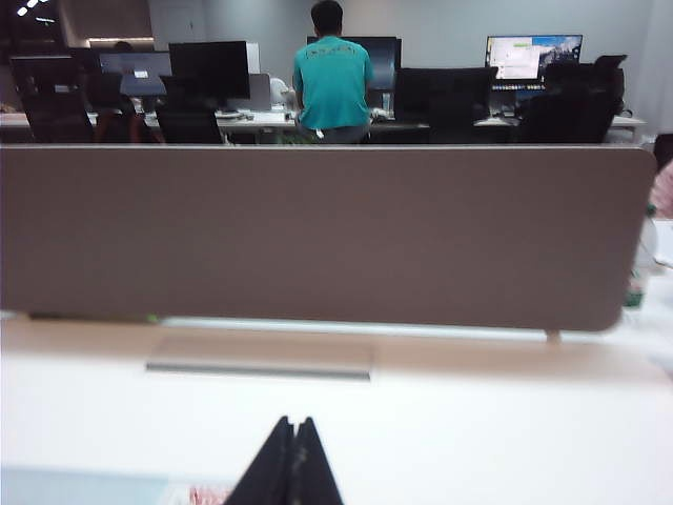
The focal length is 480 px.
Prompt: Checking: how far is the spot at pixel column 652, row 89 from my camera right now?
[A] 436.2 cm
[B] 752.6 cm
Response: [A]

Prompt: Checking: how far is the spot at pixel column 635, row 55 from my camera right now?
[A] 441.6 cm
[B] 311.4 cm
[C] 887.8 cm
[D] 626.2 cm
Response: [A]

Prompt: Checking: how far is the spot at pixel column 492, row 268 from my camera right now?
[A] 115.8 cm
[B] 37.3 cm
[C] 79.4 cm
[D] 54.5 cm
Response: [C]

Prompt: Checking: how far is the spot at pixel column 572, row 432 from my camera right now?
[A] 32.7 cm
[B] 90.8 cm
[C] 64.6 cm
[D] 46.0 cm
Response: [C]

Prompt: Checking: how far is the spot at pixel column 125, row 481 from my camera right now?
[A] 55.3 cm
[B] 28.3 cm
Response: [A]

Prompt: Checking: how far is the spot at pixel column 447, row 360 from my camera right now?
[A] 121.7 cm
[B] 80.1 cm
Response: [B]

